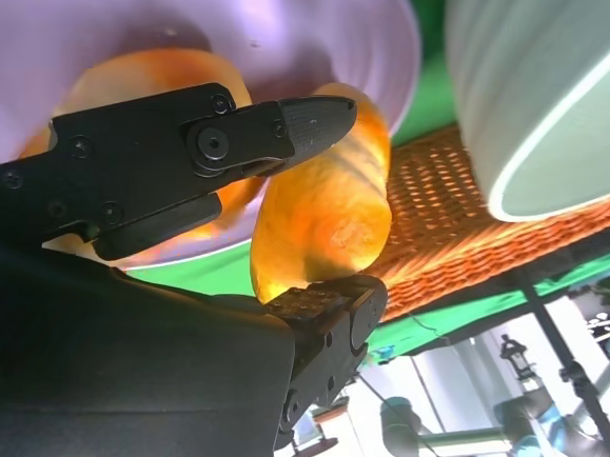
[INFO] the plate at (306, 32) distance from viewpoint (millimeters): 156
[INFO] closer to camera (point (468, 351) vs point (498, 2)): point (498, 2)
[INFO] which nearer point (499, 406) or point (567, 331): point (499, 406)
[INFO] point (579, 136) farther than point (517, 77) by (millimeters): 98
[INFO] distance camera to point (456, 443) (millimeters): 1273
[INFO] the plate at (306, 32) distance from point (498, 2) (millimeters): 79
